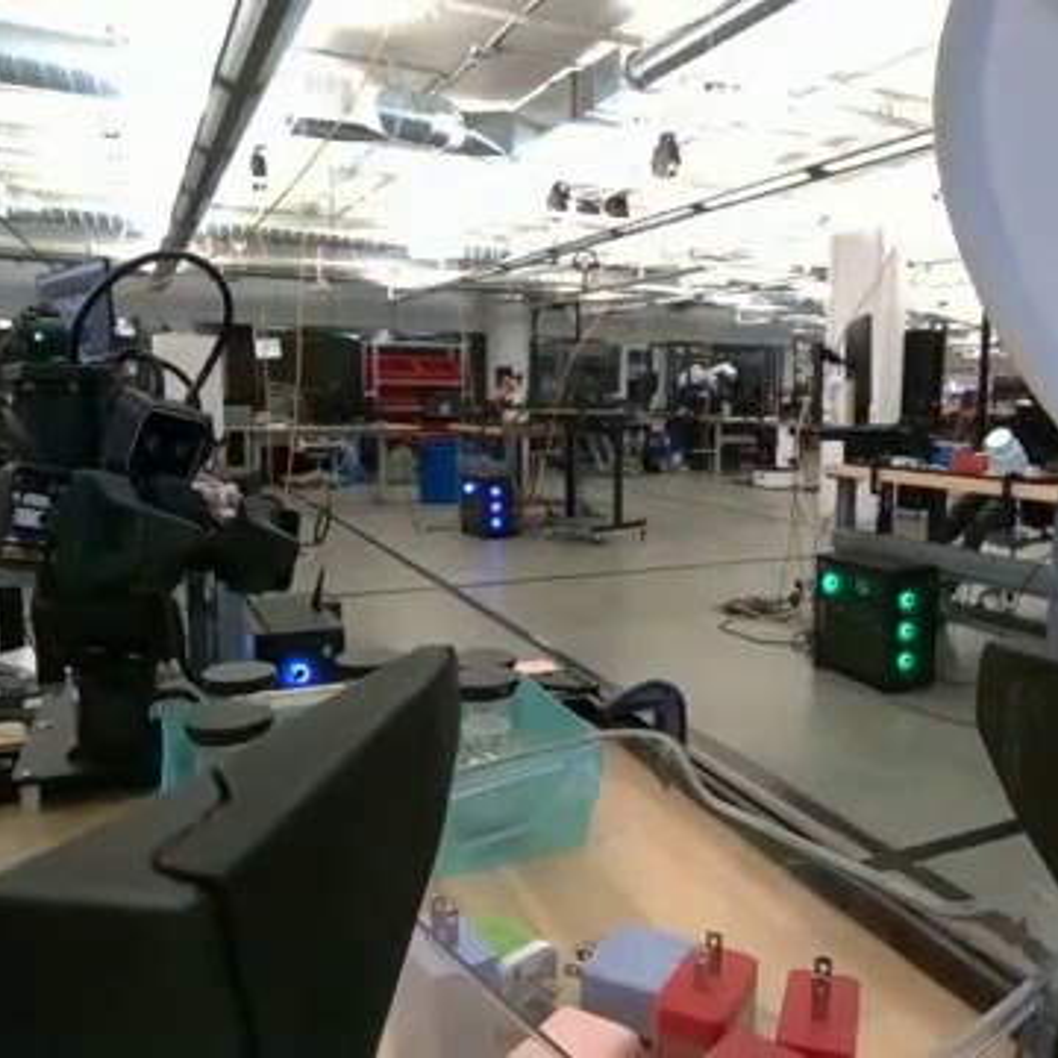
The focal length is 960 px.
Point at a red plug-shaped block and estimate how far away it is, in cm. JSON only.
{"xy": [827, 997], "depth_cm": 35.2}
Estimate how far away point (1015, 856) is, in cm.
237.7
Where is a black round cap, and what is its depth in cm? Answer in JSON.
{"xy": [224, 724], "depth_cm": 53.1}
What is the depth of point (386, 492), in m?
6.56
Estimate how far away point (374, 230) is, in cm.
594.8
